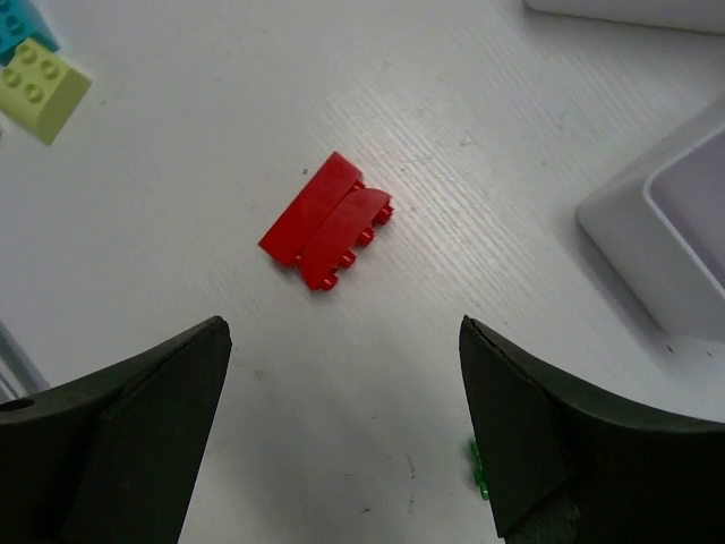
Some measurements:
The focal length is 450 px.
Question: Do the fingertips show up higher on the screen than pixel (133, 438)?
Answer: yes

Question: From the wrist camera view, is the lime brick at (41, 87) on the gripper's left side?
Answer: yes

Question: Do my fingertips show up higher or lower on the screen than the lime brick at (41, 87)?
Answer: lower

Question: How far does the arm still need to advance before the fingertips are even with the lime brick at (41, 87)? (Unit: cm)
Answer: ~15.9 cm

